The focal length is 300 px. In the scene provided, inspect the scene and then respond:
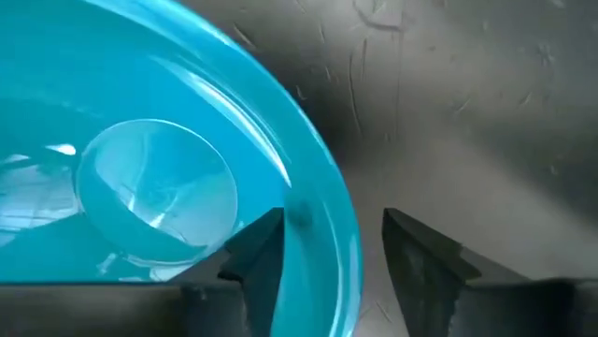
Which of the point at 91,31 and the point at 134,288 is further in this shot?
the point at 91,31

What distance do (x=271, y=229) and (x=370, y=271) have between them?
0.07 m

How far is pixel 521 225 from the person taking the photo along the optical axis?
13.0 cm

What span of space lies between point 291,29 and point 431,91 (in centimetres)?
5.7

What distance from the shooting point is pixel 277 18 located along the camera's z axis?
10.8cm

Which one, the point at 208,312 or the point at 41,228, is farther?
the point at 41,228

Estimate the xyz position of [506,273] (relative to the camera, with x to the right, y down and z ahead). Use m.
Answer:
(0.042, 0.021, 0.061)

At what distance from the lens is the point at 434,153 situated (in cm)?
12.1

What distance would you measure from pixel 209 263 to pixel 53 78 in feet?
0.32

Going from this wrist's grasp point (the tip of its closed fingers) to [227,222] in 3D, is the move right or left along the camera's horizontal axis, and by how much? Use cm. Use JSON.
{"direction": "left", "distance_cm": 4.1}

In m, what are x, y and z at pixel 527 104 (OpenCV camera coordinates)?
(0.086, -0.025, 0.114)

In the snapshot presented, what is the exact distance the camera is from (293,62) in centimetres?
11.2

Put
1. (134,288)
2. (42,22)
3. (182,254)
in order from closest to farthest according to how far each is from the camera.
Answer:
(134,288) < (42,22) < (182,254)

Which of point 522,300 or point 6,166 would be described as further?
point 6,166

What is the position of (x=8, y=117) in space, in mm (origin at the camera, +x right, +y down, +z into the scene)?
(-111, -20, 115)

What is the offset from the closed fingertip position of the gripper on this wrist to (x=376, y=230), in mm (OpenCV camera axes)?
(23, 8, 24)

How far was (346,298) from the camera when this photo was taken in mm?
95

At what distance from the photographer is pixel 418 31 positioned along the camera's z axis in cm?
10.8

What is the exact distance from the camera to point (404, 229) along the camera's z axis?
0.08 metres

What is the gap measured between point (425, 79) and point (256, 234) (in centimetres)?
8.4

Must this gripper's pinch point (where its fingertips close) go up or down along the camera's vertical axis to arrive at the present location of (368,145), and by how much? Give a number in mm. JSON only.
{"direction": "up", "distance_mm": 28}

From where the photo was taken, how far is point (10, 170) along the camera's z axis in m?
0.12

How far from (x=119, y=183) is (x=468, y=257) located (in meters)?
0.13

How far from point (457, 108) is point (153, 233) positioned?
0.444ft

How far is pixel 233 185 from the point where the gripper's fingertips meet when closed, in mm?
41

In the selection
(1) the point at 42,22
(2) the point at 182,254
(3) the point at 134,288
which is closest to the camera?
(3) the point at 134,288

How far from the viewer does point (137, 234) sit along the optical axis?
0.13 m
